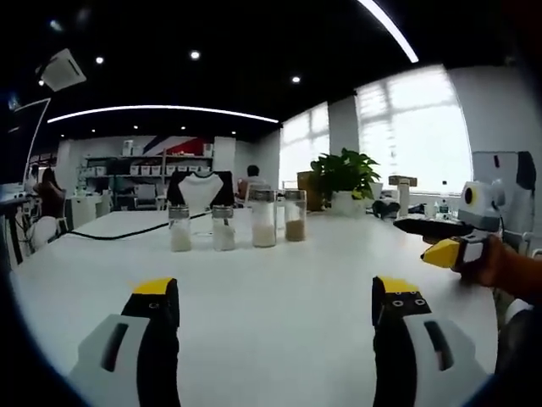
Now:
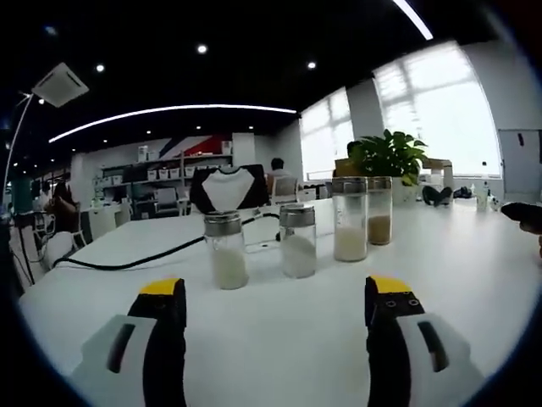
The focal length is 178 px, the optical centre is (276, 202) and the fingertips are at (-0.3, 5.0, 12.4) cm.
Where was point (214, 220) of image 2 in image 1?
[174, 209]
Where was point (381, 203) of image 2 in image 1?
[301, 210]
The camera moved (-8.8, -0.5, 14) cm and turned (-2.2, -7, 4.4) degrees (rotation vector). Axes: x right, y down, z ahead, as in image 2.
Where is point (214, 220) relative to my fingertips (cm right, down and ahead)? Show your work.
Match in image 1: (174, 209)
Lens distortion: too large to triangulate
Depth by eye ≈ 18.3 cm
Right of the camera ≈ -6.7 cm
Down from the camera ≈ 2.0 cm
From the fingertips = (right, down, depth) − fingertips = (-6.7, 2.0, 18.3) − (-0.3, 5.0, 12.4) = (-6.4, -3.0, 5.9) cm
Between the fingers? no
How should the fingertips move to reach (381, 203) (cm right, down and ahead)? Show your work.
Match in image 1: (301, 210)
Lens distortion: too large to triangulate
Depth by eye ≈ 27.8 cm
Right of the camera ≈ 18.7 cm
Down from the camera ≈ 0.1 cm
From the fingertips = (right, down, depth) − fingertips = (18.7, 0.1, 27.8) − (-0.3, 5.0, 12.4) = (19.0, -4.9, 15.4) cm
Between the fingers? no
